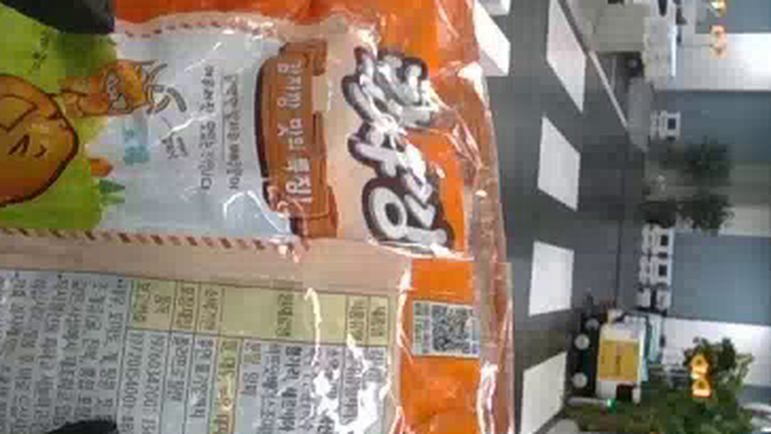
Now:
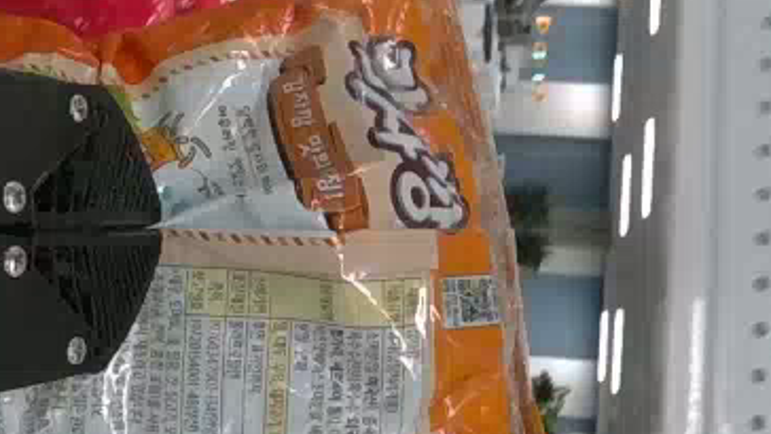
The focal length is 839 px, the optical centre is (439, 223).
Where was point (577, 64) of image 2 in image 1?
[762, 12]
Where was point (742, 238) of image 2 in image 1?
out of view
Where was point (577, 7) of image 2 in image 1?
out of view
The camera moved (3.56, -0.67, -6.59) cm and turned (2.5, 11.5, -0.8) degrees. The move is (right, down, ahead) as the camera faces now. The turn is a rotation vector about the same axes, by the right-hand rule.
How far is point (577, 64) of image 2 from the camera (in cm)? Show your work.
Same point in image 1: (762, 12)
Lens distortion: small
Without the rotation = (762, 12) rotated by (-2.5, -11.5, 0.8) degrees = (581, 64)
Disparity in x = 581 - 577 = 4 px, too small to triangulate
Depth by eye ≈ 814.7 cm
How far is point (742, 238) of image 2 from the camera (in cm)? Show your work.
Same point in image 1: out of view, so can't triangulate
Depth by eye ≈ 29.1 cm
